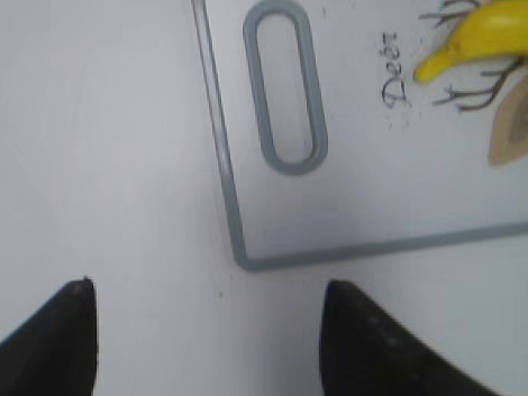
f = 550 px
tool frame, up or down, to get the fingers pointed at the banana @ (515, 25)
up
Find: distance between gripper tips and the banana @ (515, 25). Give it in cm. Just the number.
26.8
